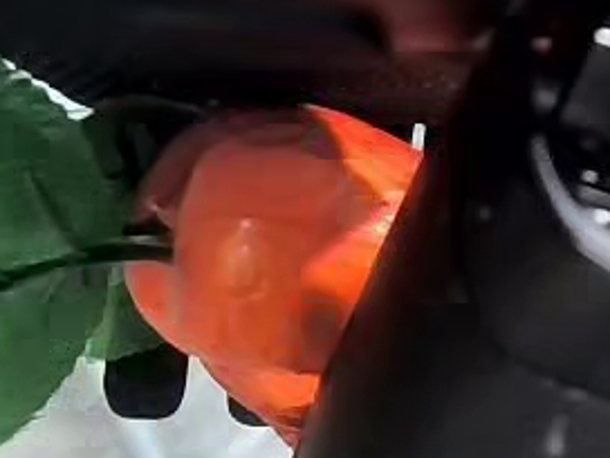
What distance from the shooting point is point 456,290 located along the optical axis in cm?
5.2

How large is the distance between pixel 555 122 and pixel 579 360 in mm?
18

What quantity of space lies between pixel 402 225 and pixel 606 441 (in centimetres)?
2.4

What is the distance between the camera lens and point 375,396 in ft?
0.193

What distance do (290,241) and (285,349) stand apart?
1.4 cm

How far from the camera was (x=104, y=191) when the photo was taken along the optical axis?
106 mm

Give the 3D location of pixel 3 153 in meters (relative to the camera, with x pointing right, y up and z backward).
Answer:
(-0.047, 0.011, -0.111)

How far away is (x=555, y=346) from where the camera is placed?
0.048 m

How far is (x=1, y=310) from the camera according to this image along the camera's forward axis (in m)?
0.099

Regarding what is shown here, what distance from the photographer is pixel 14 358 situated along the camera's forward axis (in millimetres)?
98

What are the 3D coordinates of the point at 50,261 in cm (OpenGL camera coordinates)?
(-3.7, -0.5, -10.1)

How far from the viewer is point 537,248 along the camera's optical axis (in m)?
0.046

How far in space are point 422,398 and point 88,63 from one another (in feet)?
0.169

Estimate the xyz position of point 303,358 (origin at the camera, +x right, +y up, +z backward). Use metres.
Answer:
(0.000, -0.016, -0.084)

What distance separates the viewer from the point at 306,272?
84 mm

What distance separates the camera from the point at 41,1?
2.61 inches
